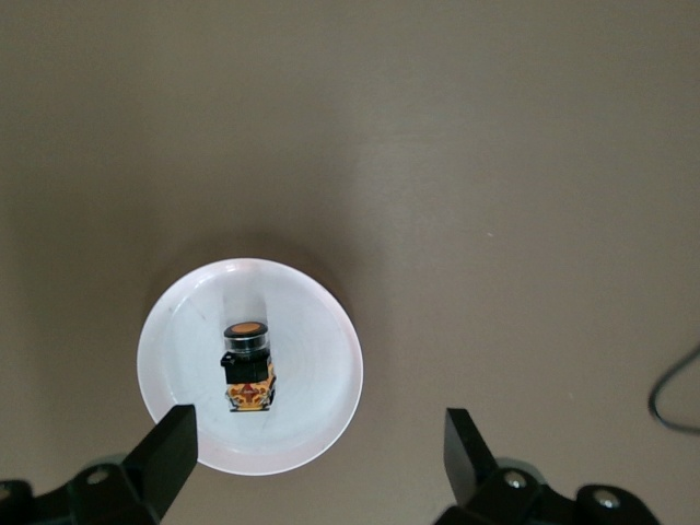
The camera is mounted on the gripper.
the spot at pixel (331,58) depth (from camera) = 32.9 centimeters.
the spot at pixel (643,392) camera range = 36.5 centimeters.
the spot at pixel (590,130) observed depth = 33.6 centimeters.
